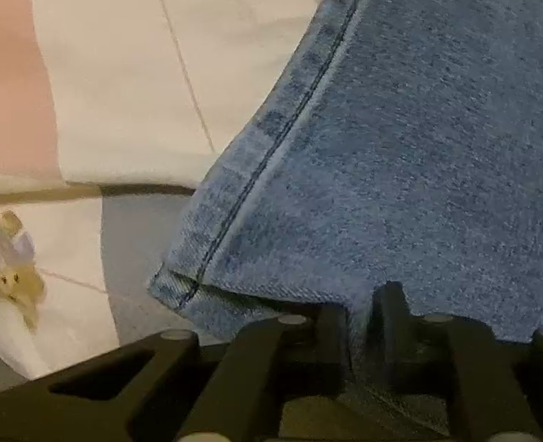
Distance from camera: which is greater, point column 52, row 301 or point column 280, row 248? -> point column 52, row 301
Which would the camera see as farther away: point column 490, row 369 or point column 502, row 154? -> point column 502, row 154
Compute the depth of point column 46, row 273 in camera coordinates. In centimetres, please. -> about 19.4 cm
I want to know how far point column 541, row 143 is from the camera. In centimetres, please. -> about 15.7 cm
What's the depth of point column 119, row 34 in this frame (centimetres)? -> about 20.5 cm
